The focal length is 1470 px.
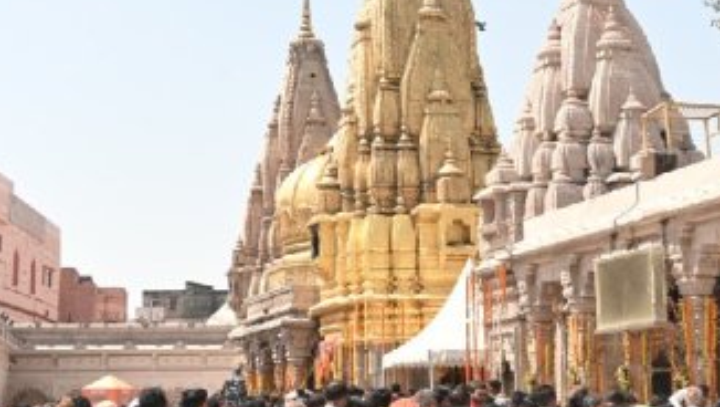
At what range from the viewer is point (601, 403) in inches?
503

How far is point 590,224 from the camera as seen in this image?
23.5 metres

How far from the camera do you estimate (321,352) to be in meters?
48.4

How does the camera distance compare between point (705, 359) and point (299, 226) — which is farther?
point (299, 226)

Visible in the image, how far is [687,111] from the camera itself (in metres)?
29.5

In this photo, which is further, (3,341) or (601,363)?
(3,341)

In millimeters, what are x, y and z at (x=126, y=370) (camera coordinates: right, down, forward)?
(-10159, 7253, 65533)

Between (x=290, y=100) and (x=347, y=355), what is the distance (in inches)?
991

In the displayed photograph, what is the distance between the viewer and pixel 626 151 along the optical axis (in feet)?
104

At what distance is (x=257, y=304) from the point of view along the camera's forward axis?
182 ft

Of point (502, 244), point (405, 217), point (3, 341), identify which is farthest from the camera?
point (3, 341)

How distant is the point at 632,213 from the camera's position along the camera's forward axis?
72.2 feet

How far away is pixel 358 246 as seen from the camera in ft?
158

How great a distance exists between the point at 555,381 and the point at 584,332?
2105 millimetres

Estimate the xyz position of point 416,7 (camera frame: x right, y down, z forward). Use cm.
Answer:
(207, -716, 5347)

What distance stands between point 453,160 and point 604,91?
15573 millimetres

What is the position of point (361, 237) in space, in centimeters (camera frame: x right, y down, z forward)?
(5, 111, 4817)

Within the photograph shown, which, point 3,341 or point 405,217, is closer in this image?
point 405,217

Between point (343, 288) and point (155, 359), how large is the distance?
1971cm

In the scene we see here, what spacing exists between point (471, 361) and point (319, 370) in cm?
1769

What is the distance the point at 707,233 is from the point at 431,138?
2961cm

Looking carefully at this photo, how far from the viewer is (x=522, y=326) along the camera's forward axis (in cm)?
2764

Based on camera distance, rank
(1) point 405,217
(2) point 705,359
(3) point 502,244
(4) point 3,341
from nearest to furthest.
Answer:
1. (2) point 705,359
2. (3) point 502,244
3. (1) point 405,217
4. (4) point 3,341
